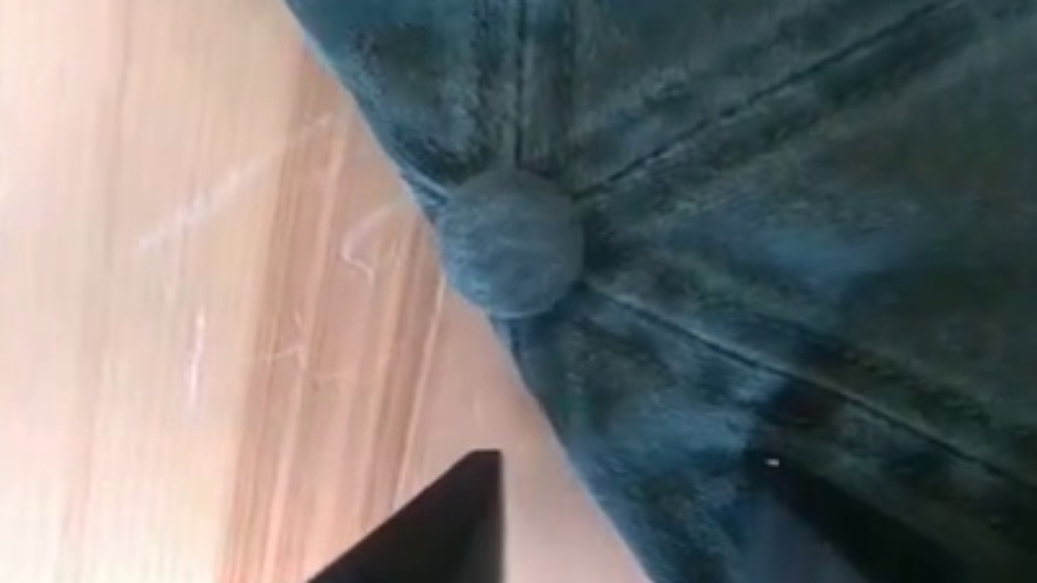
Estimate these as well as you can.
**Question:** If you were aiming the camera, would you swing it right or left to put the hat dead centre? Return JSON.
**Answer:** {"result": "right"}

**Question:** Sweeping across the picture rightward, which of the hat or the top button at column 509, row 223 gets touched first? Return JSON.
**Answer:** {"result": "the top button"}

